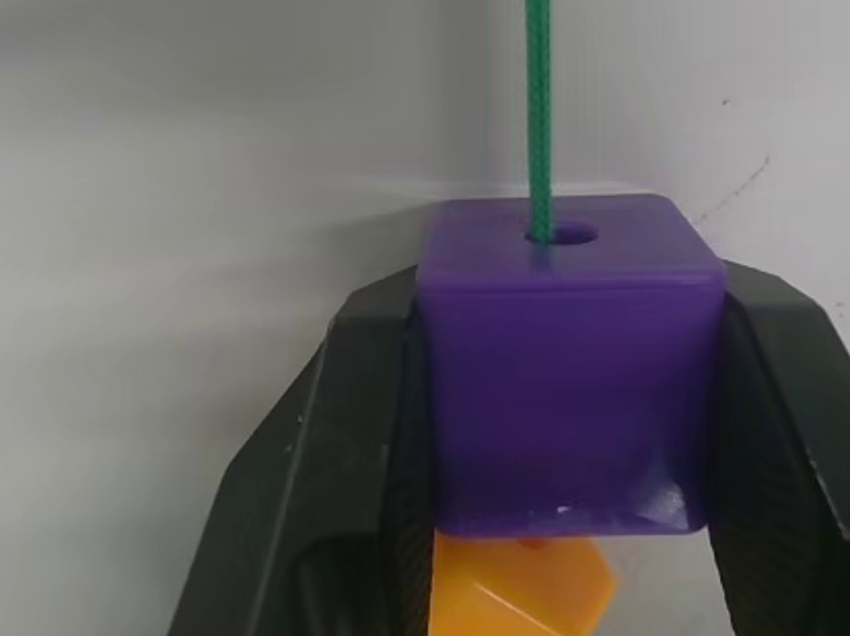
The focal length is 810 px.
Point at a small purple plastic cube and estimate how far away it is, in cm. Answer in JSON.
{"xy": [573, 363], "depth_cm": 7.6}
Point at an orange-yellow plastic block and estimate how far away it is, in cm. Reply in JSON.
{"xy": [517, 620], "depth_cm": 9.5}
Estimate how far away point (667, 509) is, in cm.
8.1
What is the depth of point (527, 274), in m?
0.076
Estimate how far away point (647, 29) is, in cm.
8.9
